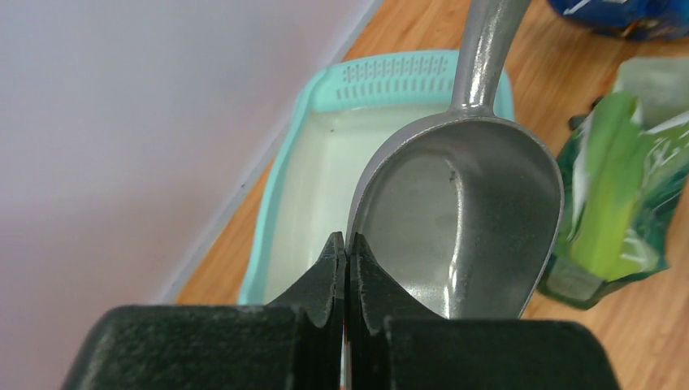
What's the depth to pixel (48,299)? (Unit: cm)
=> about 49.9 centimeters
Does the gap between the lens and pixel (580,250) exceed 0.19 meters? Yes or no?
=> yes
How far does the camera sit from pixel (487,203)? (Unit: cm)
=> about 14.9 centimeters
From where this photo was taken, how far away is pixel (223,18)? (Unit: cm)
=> about 52.0 centimeters
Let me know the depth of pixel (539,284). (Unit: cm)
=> about 44.9 centimeters
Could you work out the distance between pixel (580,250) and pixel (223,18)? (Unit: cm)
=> about 54.1 centimeters
